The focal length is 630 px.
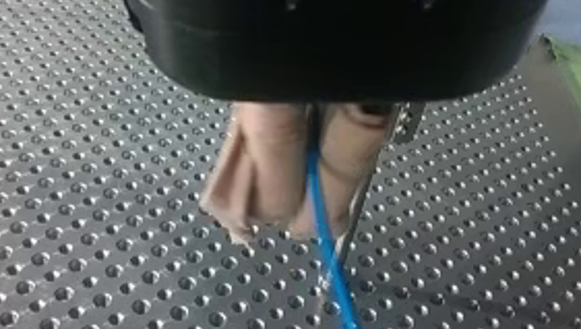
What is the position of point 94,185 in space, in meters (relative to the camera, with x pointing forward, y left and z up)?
(0.388, 0.123, -0.013)

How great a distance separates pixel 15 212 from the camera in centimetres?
36.1

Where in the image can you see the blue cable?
(333, 274)

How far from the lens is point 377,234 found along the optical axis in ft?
1.293

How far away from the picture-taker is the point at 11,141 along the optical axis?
0.407 meters

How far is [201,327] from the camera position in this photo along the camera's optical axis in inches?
12.58

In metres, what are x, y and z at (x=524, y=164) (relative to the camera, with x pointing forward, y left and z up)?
(0.483, -0.176, 0.000)

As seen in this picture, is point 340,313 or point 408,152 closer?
point 340,313

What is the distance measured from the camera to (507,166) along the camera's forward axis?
477 millimetres

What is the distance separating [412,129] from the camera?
0.288 meters

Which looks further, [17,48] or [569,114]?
[569,114]

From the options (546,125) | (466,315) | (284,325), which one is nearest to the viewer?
(284,325)

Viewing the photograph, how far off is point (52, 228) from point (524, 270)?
28.6 centimetres

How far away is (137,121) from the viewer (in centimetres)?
44.7

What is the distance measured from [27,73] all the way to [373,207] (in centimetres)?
27.8

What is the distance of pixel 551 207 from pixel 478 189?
5.0cm

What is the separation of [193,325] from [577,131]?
1.237 feet

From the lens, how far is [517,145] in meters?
0.502
